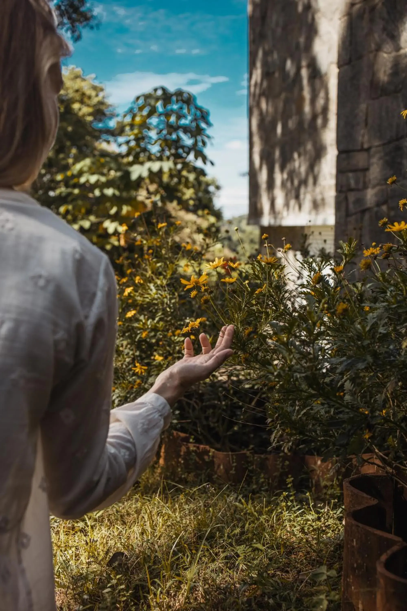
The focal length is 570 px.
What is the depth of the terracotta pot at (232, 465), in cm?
289.1
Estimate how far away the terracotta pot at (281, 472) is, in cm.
282.0
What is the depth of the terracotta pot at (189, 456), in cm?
306.6
